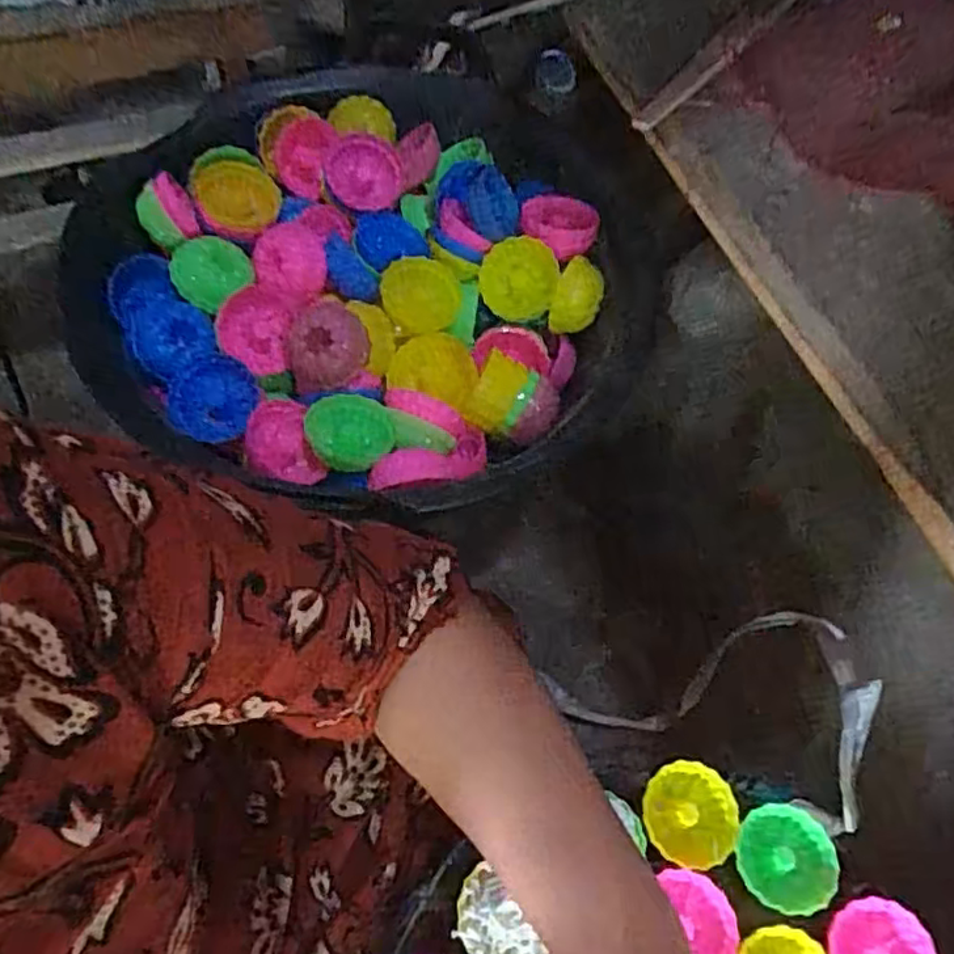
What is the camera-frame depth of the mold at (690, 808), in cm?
47.7
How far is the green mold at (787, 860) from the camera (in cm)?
47.4
